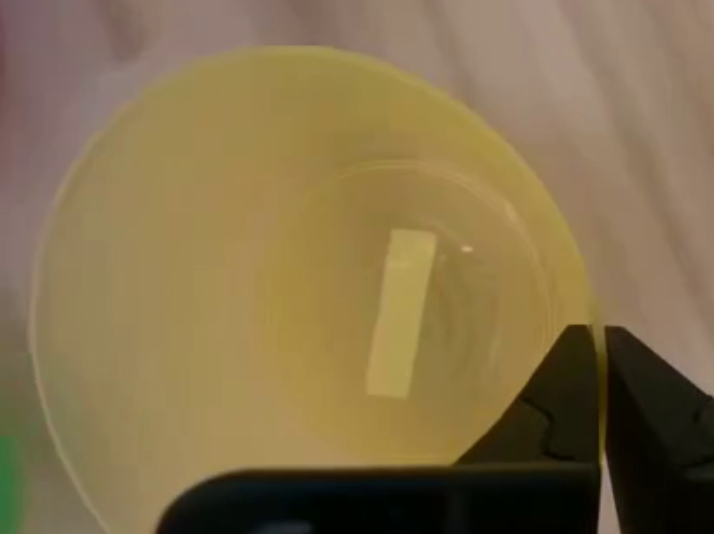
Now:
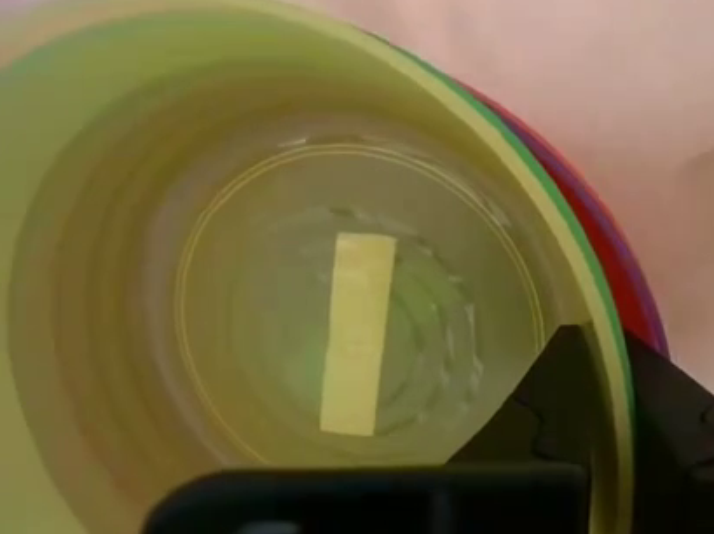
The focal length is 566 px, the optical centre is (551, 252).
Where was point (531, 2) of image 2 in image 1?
out of view
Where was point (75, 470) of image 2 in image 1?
out of view
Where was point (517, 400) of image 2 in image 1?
on the gripper
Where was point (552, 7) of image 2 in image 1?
out of view
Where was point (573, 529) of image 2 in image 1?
on the gripper
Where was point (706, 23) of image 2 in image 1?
out of view
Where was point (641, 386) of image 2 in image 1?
on the gripper
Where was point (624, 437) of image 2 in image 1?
on the gripper
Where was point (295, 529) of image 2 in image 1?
on the gripper
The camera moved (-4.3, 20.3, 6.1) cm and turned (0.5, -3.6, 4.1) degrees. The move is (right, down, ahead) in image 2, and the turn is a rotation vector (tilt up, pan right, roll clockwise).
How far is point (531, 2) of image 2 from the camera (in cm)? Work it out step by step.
Match in image 1: out of view, so can't triangulate
Depth by eye ~ 12.9 cm
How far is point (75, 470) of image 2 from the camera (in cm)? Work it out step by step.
Match in image 1: out of view, so can't triangulate
Depth by eye ~ 11.9 cm
